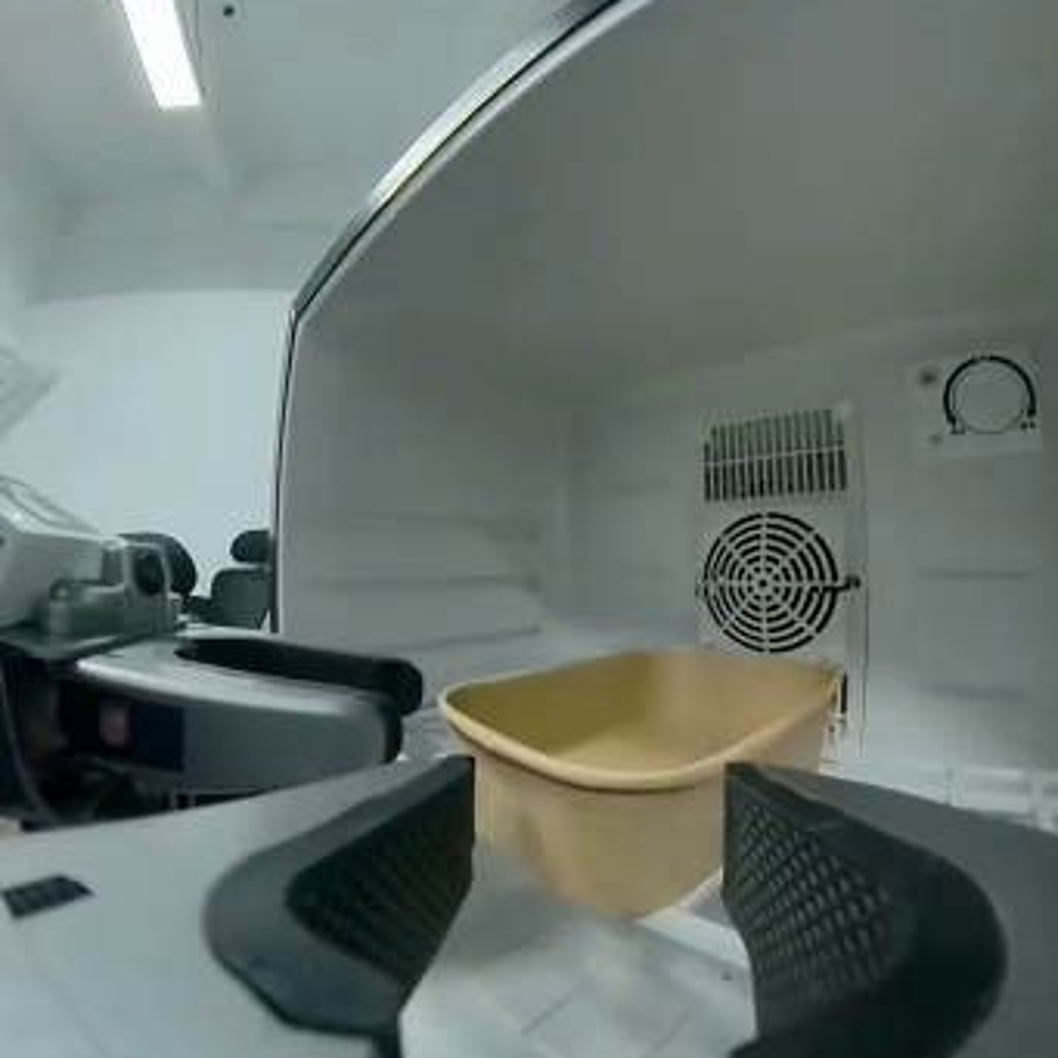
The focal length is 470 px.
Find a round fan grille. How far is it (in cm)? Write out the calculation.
Pixel: (771, 584)
Endpoints: (708, 551), (830, 613)
Size in the image = √((830 − 708)² + (613 − 551)²) = 137 px
Real size ≈ 8.0 cm
Depth = focal length × real size / size in the image = 470 × 8.0 / 137 = 27.4 cm
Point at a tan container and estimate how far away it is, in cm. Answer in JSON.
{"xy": [634, 805], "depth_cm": 11.3}
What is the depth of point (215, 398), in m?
1.927
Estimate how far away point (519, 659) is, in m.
0.348
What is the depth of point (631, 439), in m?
0.334
